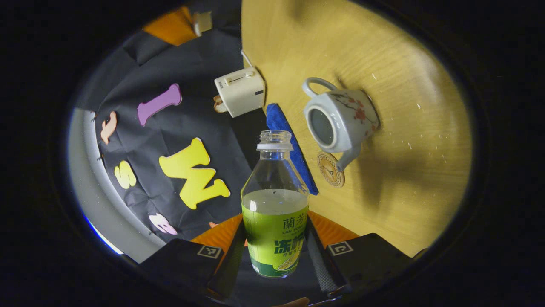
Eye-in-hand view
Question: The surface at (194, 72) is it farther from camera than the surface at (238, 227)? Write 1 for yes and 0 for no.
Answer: 1

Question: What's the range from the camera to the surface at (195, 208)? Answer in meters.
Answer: Approximately 0.573 m.

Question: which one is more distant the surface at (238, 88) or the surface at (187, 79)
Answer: The surface at (187, 79).

